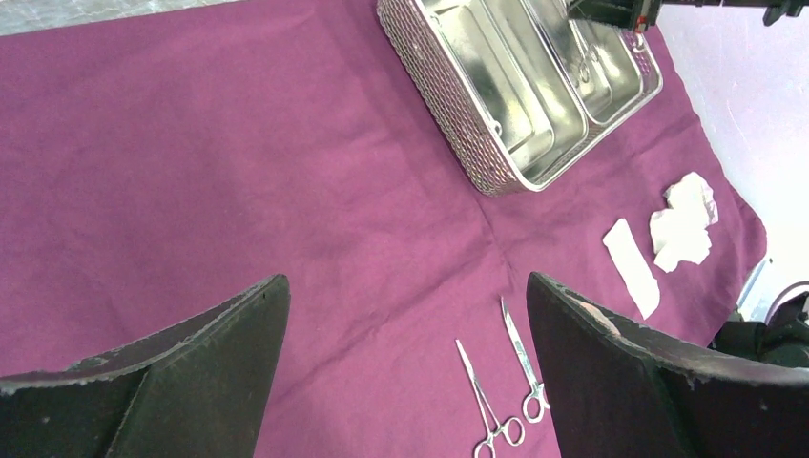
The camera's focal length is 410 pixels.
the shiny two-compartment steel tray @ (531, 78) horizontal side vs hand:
right
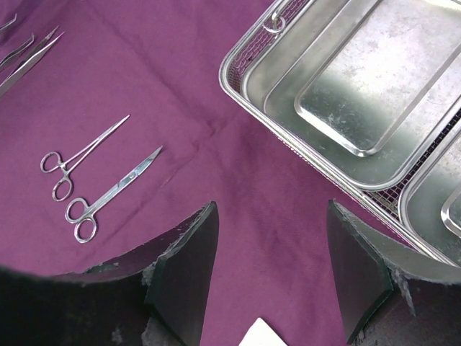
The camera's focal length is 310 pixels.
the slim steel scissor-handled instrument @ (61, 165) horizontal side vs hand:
left
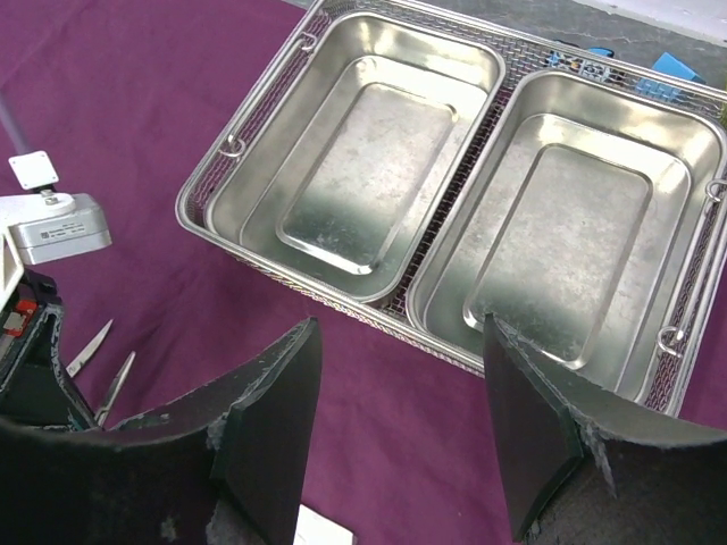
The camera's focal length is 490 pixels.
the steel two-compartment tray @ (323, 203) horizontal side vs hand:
left
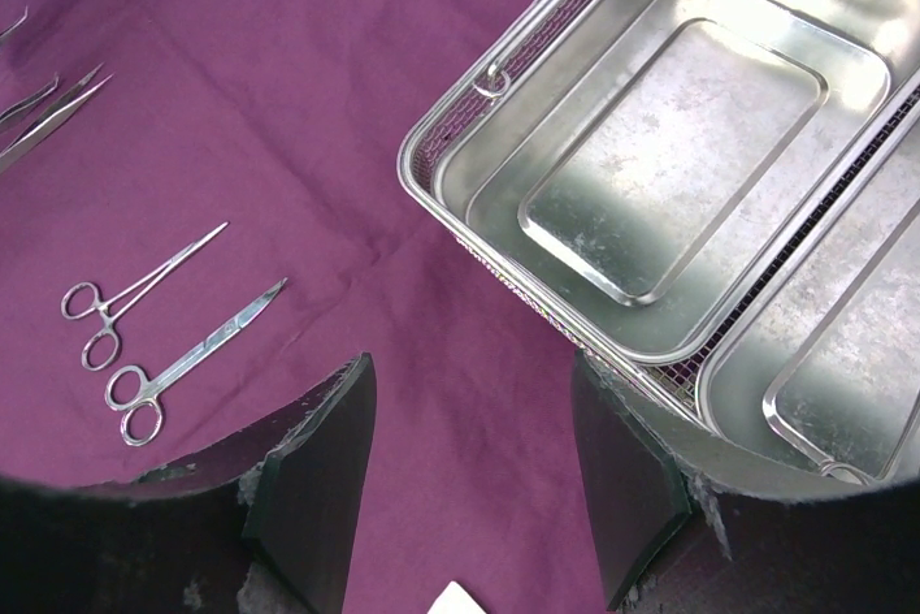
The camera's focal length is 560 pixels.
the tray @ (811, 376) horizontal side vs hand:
right
